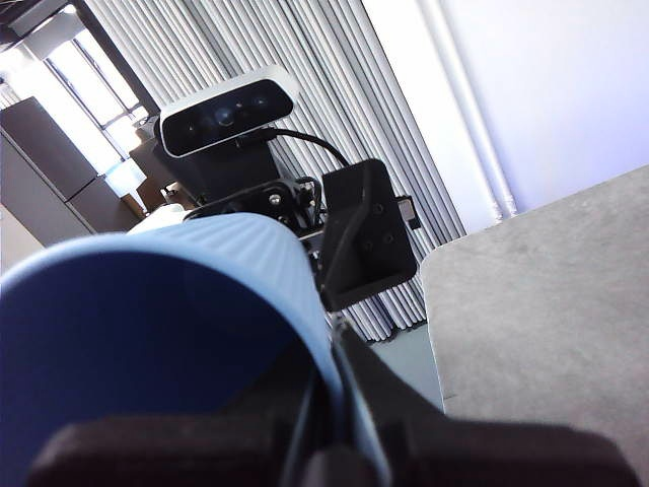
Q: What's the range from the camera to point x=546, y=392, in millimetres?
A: roughly 534 mm
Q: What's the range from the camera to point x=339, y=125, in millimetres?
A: roughly 1535 mm
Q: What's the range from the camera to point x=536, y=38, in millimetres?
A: roughly 1215 mm
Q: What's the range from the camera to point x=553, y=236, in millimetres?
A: roughly 725 mm
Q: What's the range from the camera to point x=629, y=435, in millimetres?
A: roughly 455 mm
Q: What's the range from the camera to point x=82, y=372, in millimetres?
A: roughly 140 mm
